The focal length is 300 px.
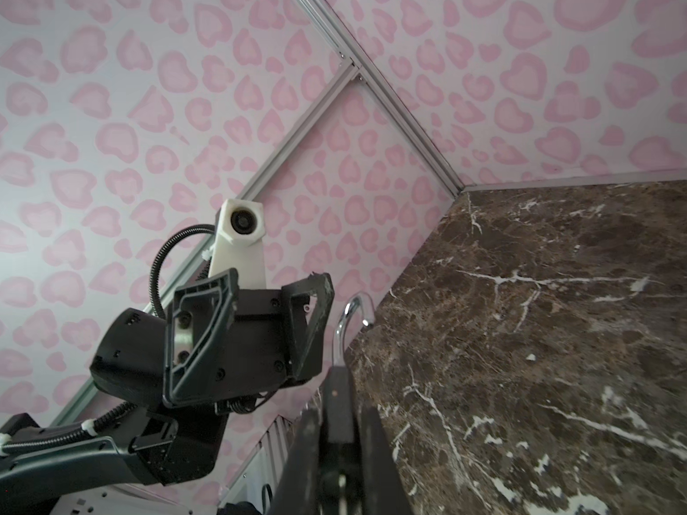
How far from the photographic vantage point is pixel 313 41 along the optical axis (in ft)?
2.152

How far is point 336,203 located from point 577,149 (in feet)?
1.539

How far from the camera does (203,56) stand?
0.593 metres

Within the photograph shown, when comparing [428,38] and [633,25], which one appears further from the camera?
[428,38]

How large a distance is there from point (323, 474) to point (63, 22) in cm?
79.2

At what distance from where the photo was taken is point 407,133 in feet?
2.424

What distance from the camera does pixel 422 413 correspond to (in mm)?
464

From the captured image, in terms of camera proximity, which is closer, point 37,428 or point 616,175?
point 37,428

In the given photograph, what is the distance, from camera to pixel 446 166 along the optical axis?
780 mm

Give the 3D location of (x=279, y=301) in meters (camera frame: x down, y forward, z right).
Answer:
(0.033, 0.233, -0.050)

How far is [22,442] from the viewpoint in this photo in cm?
29.3

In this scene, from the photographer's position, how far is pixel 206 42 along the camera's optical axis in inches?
23.29

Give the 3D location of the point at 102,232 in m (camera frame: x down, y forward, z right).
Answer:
(-0.046, 0.578, -0.479)

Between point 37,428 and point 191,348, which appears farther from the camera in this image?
point 37,428

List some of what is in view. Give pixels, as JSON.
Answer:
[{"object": "padlock", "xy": [340, 333]}]

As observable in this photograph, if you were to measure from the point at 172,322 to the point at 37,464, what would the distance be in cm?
25.7

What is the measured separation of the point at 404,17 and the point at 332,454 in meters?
0.651

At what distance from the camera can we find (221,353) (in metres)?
0.159
